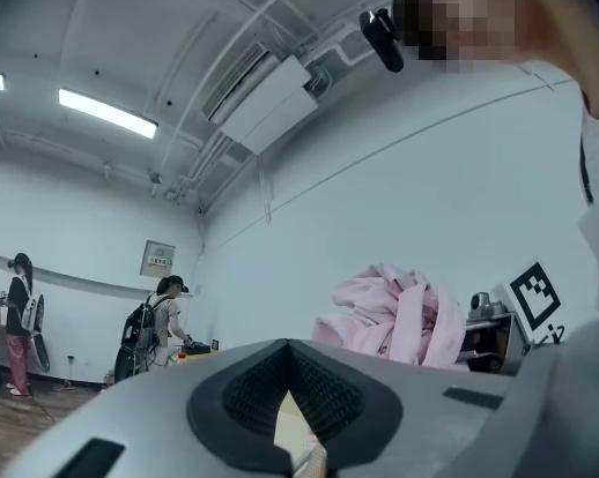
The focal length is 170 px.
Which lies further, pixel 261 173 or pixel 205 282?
pixel 205 282

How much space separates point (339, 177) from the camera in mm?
1373

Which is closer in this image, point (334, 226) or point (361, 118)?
point (334, 226)

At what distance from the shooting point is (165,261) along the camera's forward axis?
7.736 feet

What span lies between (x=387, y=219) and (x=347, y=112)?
1274 mm

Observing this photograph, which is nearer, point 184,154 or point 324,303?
point 324,303

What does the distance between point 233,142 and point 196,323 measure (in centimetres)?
272.5

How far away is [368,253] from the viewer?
104.5 centimetres

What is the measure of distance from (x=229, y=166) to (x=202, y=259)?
157.9 cm

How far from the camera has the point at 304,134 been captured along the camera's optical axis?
190.4cm

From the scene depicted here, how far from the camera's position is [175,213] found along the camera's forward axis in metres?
2.710

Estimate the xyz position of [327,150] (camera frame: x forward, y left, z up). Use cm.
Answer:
(156.7, -26.9, 83.5)

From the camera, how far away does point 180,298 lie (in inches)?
92.00

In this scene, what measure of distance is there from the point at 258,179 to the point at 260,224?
72.1cm

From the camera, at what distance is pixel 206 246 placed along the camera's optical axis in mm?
2754

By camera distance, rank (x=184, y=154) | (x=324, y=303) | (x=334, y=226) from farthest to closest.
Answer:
(x=184, y=154)
(x=334, y=226)
(x=324, y=303)

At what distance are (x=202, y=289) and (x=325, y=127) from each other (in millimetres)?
2719

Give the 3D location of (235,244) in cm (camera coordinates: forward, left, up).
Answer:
(210.0, 80.2, -5.8)

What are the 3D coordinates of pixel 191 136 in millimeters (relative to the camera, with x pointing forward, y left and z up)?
(1873, 1361, 1349)

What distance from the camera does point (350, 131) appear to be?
1454mm

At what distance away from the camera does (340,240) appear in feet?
3.923

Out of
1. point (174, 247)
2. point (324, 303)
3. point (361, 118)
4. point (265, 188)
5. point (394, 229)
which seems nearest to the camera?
point (394, 229)

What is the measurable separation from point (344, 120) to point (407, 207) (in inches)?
45.66
